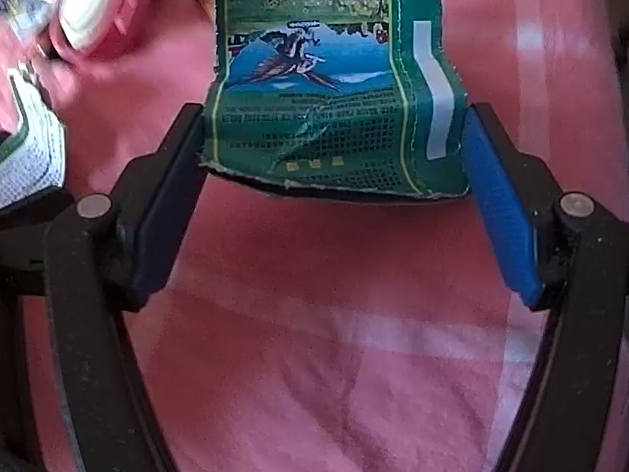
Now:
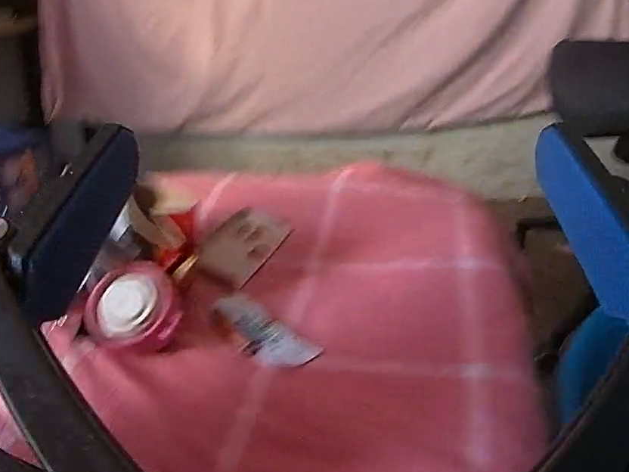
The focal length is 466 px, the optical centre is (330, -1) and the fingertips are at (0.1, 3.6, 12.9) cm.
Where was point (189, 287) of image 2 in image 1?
out of view
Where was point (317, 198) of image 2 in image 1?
out of view
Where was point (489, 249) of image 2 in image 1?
out of view
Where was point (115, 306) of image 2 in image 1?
[76, 6]
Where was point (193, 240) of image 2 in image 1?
out of view
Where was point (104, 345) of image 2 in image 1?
[75, 63]
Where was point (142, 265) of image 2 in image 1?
out of view
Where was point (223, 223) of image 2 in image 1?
out of view
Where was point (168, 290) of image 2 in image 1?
out of view
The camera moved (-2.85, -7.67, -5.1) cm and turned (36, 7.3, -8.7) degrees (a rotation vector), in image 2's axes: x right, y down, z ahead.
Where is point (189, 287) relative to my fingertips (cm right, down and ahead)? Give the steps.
Match in image 1: out of view, so can't triangulate
Estimated depth ≈ 24.7 cm
Right of the camera ≈ -9.1 cm
Down from the camera ≈ 18.5 cm
From the fingertips = (right, down, depth) - fingertips = (-9.1, 18.5, 24.7) - (0.1, 3.6, 12.9) = (-9.2, 14.9, 11.8) cm
Would the fingertips close on that exact spot? no
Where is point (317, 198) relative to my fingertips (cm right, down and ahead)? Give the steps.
Match in image 1: out of view, so can't triangulate
Estimated depth ≈ 35.4 cm
Right of the camera ≈ -1.1 cm
Down from the camera ≈ 16.2 cm
From the fingertips = (right, down, depth) - fingertips = (-1.1, 16.2, 35.4) - (0.1, 3.6, 12.9) = (-1.2, 12.6, 22.5) cm
Would the fingertips close on that exact spot? no
